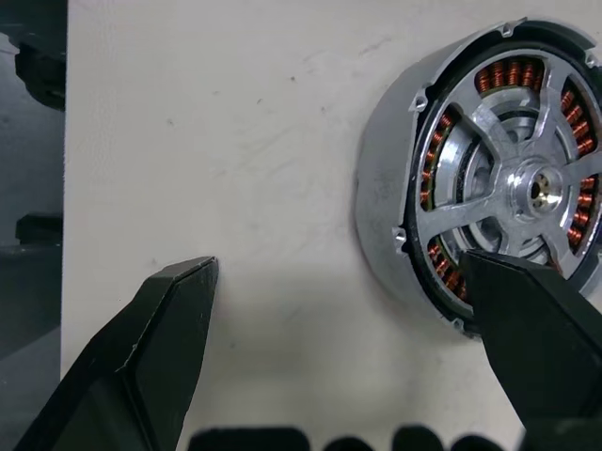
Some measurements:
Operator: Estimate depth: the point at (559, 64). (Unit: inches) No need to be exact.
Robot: 4 inches.
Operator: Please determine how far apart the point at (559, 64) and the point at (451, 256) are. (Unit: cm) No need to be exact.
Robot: I get 6 centimetres.
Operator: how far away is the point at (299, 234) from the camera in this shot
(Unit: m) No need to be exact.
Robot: 0.11 metres from the camera.
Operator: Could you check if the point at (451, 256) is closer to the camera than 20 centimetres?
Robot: Yes.
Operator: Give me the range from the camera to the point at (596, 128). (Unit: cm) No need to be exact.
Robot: Close to 11 centimetres.
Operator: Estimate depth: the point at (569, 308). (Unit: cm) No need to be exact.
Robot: Roughly 7 centimetres from the viewpoint.
